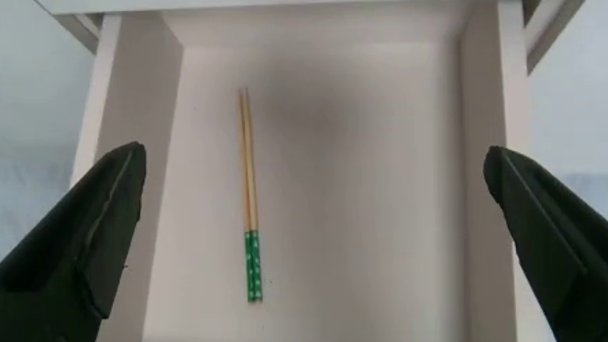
Q1. The surface at x=273, y=109 is how far from the camera? Answer in a sentence.
A1. It's about 50.8 centimeters away.

Q2. I need the actual distance from the surface at x=273, y=109 to the surface at x=416, y=106, not the on-screen one. Tell me briefly.
A2. Straight line: 15.6 centimeters.

Q3. Is the separation between the surface at x=8, y=91 and the camera under 20 centimeters?
A3. No

Q4. Compute the depth of the surface at x=460, y=48 in camera coordinates. Tell me briefly.
A4. Roughly 47.2 centimeters from the viewpoint.

Q5. does the camera sit more than 80 centimeters from the surface at x=365, y=245
A5. No

